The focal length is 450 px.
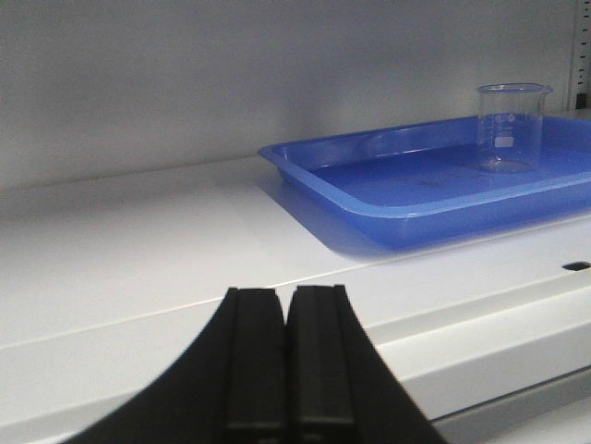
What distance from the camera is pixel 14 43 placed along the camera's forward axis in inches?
19.07

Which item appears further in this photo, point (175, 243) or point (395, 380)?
point (175, 243)

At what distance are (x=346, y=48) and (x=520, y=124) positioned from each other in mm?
267

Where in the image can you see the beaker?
(508, 127)

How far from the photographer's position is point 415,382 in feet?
0.584

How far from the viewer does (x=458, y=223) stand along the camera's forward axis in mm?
271

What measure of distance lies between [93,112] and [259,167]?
0.200m

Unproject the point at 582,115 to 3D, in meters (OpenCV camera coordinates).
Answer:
(0.448, -0.131, 0.694)

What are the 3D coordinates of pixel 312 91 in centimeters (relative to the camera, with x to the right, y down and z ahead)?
(3.6, -14.6, 60.1)

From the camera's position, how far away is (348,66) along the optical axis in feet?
1.996

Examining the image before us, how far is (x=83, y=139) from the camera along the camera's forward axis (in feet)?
1.742

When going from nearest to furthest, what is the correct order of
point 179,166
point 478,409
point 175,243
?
1. point 478,409
2. point 175,243
3. point 179,166

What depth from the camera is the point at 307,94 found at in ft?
1.969

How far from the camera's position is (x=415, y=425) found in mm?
66

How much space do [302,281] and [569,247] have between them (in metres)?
0.153

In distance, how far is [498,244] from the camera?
0.894 ft

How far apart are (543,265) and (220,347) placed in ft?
0.717

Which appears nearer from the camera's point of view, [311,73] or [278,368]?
[278,368]
